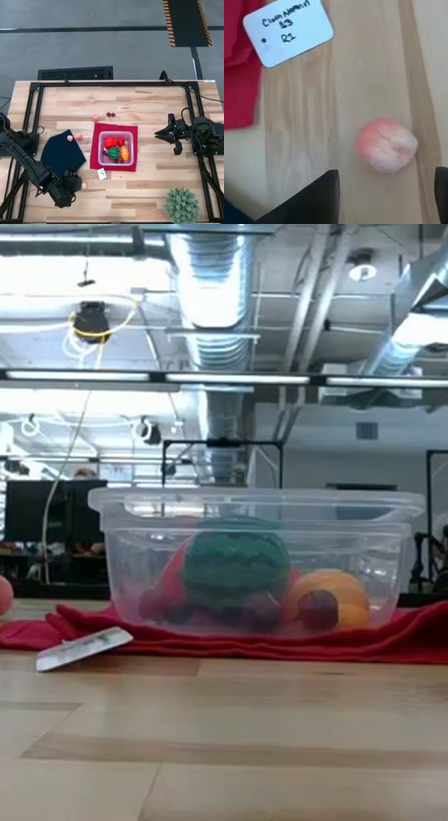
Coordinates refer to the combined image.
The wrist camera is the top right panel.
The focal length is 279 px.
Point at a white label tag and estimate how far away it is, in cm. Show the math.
Position in the image: (288, 25)
Edges: (252, 44), (324, 10)
Span in pixels = sqrt((324 - 252)^2 + (44 - 10)^2) = 80 px
Actual span ≈ 5.1 cm
Distance = focal length * actual span / span in pixels = 279 * 5.1 / 80 = 17.8 cm
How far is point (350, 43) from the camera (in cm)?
17.7
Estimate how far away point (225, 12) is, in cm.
17.6
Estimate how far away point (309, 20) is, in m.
0.177
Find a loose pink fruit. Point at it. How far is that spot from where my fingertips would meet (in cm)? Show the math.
Where the fingertips would meet: at (385, 180), depth ≈ 11.0 cm
Loose pink fruit: at (386, 143), depth ≈ 14.3 cm
Forward = object depth - fingertip depth = 14.3 - 11.0 = 3.3 cm
Right of the fingertips ≈ 0.4 cm
Down from the fingertips ≈ -1.3 cm
Total distance = sqrt(forward^2 + right^2 + down^2) = sqrt(3.3^2 + 0.4^2 + (-1.3)^2) = 3.6 cm
